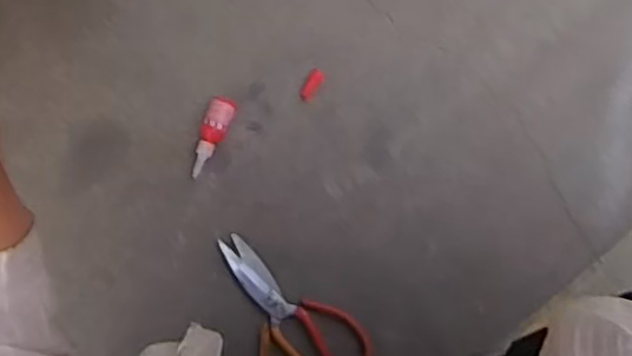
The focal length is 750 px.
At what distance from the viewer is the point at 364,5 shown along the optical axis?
0.863 metres

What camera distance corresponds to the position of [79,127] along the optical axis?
79.6 cm

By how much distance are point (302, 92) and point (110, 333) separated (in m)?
0.333

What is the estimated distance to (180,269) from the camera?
2.644ft

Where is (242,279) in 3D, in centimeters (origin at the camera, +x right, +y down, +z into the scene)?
(-8.0, 10.9, 81.3)

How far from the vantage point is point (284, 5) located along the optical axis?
0.841m

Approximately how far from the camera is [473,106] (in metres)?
0.873

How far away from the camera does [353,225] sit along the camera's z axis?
83.0 cm

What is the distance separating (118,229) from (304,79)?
26.1 centimetres

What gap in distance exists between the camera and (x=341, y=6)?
85.5cm

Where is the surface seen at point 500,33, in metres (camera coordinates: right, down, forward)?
(0.206, -0.164, 0.879)

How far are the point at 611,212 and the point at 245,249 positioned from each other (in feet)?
1.369

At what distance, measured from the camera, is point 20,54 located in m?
0.783

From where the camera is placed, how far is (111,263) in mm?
802

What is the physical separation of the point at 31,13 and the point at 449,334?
566mm

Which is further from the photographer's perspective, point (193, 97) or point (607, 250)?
point (607, 250)

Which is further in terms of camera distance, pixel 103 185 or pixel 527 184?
pixel 527 184

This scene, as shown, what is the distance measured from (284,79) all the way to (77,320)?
1.143 ft

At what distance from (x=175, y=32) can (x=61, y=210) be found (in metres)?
0.233

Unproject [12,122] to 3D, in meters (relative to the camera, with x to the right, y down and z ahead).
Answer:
(-0.335, -0.061, 0.796)
